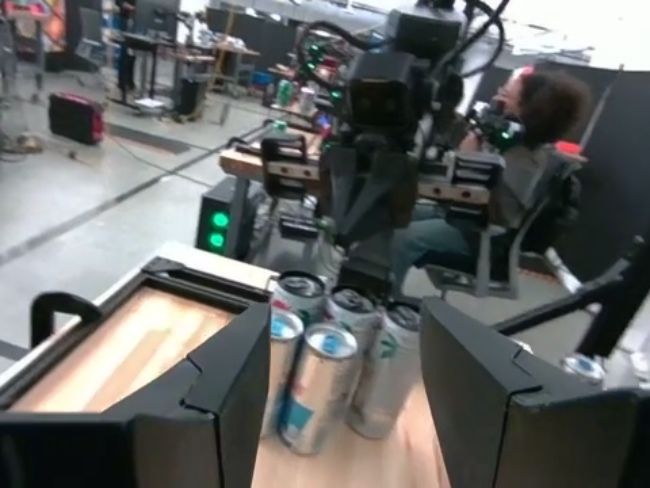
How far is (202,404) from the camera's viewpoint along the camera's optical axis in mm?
58

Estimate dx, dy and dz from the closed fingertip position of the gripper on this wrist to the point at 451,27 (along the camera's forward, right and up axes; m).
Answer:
(0.229, 0.093, 0.184)

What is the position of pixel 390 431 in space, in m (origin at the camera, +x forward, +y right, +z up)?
(0.514, 0.076, -0.219)

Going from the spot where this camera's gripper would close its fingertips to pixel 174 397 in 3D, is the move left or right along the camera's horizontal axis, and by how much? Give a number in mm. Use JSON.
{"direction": "left", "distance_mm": 24}

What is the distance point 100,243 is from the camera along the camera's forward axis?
2582mm

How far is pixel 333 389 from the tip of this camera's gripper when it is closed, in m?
0.347

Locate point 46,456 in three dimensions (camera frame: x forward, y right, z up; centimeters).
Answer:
(3.4, -2.3, -1.7)

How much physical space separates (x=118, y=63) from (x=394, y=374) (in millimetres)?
6190

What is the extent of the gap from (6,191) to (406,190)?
3.449 meters

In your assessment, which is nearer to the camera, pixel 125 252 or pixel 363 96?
pixel 363 96

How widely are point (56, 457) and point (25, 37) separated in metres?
6.283

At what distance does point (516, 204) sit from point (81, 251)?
228.9cm

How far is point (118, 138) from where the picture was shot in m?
4.704

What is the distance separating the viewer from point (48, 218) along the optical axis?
106.38 inches

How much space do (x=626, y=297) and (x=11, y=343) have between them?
2.007 metres

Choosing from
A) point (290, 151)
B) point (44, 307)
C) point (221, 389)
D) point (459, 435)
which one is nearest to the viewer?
point (221, 389)

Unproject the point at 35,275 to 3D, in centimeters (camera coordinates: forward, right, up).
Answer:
(213.0, -148.0, -16.2)

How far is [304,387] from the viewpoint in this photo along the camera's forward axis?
434 mm

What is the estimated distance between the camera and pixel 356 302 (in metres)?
0.472

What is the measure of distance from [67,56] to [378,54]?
6.498 m

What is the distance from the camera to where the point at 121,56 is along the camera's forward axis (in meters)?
5.397

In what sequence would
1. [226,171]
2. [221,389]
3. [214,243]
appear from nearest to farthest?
[221,389] → [226,171] → [214,243]

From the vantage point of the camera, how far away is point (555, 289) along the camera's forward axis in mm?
3436

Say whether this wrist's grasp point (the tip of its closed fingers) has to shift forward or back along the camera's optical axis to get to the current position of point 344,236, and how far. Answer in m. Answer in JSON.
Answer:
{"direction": "forward", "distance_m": 0.169}

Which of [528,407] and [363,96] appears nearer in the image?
[528,407]

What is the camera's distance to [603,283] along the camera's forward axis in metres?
0.657

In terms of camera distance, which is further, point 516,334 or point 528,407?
point 516,334
